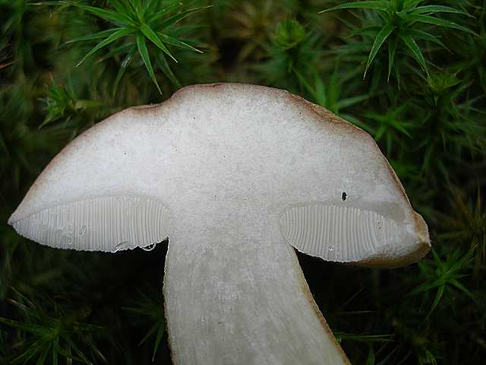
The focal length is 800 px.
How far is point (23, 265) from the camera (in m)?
0.178
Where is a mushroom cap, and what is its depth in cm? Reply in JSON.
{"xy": [227, 178], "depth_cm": 15.0}
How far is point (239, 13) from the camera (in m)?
0.189
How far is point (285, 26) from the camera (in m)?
0.173
